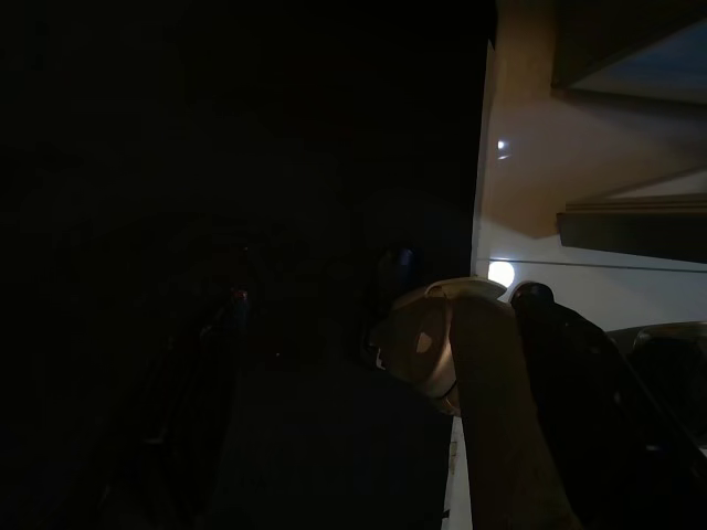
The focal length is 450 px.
In camera coordinates, the point at (393,477) has a depth of 69 centimeters.
The estimated depth of the point at (560,243) from the camera is 71 centimeters.
The distance separating the point at (560,243) and the point at (393,477) is roughly 45 centimeters.
A straight line from the point at (272,314) to the point at (299,254) would be 10 centimeters long.
